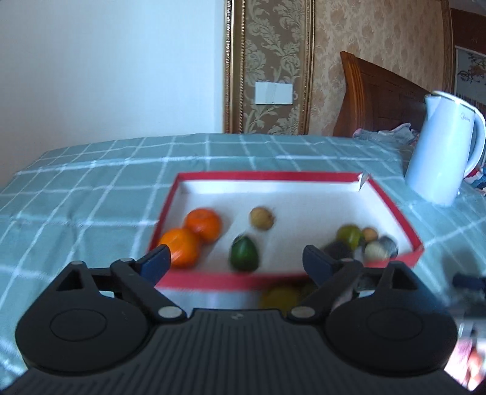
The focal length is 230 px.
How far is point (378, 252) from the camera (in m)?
0.204
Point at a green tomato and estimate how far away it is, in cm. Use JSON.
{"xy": [348, 235], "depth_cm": 23.5}
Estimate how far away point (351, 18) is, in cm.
82.7
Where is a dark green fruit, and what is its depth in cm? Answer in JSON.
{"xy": [244, 253], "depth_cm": 21.1}
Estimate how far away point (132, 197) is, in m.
0.339
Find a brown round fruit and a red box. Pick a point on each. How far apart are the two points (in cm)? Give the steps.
Brown round fruit: pixel (262, 217), depth ~ 26.8 cm
Red box: pixel (268, 175), depth ~ 34.6 cm
Gap across the image ~ 5.8 cm
Depth gap = 34.6 - 26.8 = 7.8 cm
Total distance = sqrt(gap across the image**2 + depth gap**2) = sqrt(5.8**2 + 7.8**2) = 9.7 cm
